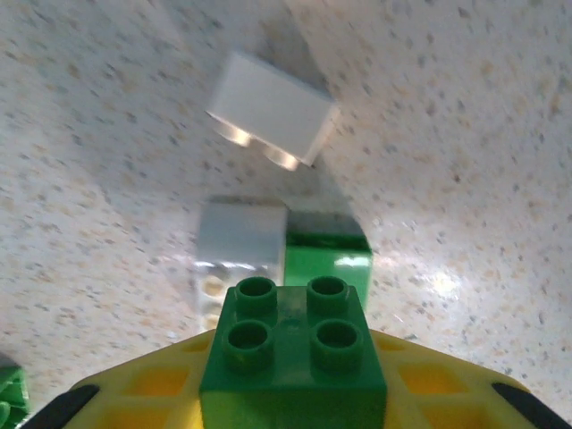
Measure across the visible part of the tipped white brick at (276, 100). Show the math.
Physical size ≈ 1.9 cm
Endpoints: (256, 140), (290, 75)
Apparent size = √((290 - 256)² + (140 - 75)²) = 73 px
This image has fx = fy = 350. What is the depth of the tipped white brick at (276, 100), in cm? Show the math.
Depth = focal length · physical size / apparent size = 350 · 1.9 / 73 = 9.1 cm
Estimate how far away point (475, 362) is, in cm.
15.5
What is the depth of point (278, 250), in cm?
12.5
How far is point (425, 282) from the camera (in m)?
0.144
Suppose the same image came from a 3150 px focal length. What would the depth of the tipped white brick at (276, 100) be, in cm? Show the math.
Depth = focal length · physical size / apparent size = 3150 · 1.9 / 73 = 82.0 cm
